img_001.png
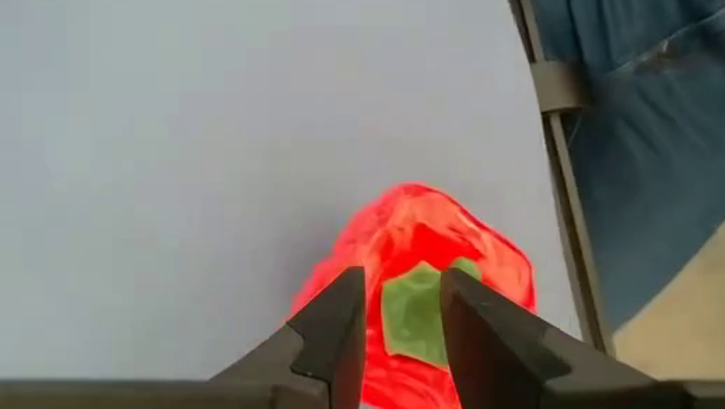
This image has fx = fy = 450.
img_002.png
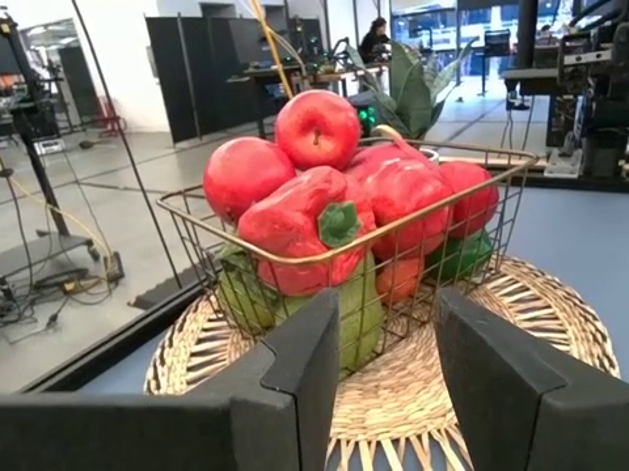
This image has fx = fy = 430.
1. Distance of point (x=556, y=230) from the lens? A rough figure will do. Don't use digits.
Fifty centimetres
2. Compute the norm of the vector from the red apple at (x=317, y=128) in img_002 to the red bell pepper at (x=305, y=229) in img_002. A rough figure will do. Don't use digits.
Sixteen centimetres
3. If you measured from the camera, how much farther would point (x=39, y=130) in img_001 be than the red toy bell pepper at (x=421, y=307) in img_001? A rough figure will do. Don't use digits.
Four centimetres
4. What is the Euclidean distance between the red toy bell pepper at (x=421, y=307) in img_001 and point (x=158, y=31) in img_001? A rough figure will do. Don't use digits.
Fifteen centimetres
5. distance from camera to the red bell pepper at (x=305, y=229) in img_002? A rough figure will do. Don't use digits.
Twenty-four centimetres
